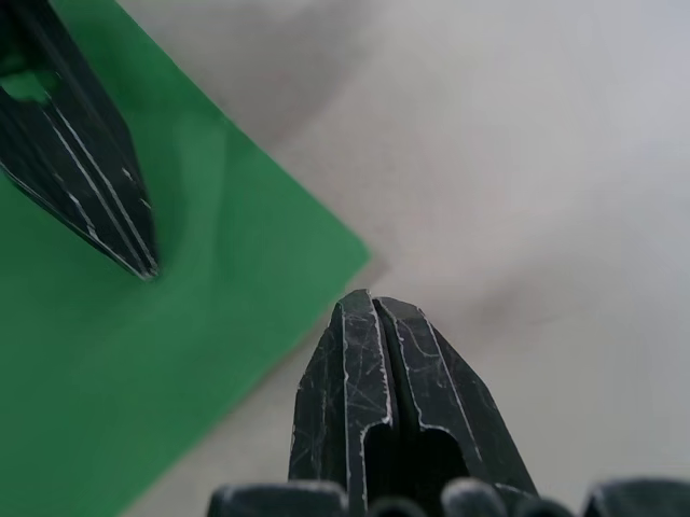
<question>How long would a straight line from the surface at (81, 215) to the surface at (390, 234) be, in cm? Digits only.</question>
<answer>8.5</answer>
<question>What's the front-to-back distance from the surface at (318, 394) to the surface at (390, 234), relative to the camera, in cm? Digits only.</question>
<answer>6.7</answer>
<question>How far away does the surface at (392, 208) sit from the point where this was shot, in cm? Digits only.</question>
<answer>13.5</answer>
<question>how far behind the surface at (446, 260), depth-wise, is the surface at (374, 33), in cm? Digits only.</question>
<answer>2.1</answer>
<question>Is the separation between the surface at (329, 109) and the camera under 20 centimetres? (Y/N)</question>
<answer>Y</answer>
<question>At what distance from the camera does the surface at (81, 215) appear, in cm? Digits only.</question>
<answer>10.2</answer>
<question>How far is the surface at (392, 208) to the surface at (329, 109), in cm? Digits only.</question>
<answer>4.2</answer>
